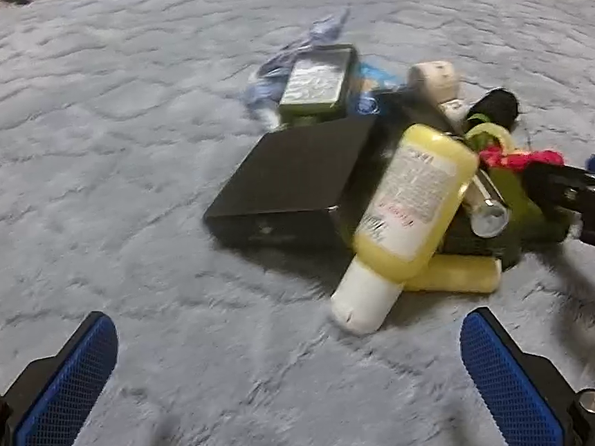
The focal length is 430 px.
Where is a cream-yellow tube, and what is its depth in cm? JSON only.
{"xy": [423, 184], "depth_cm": 14.5}
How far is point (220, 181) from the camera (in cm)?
23.7
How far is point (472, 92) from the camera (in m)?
0.316
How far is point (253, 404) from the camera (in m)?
0.143
